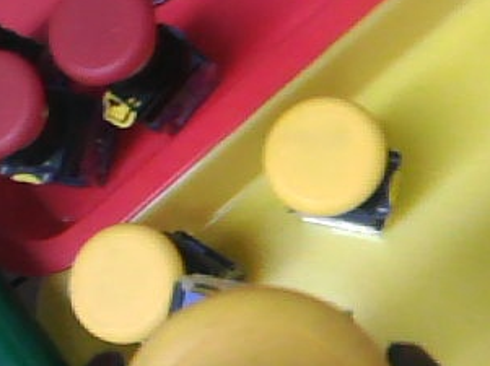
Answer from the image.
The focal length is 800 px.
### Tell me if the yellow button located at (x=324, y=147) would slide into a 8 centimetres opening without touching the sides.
yes

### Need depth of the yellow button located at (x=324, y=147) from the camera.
~25.0 centimetres

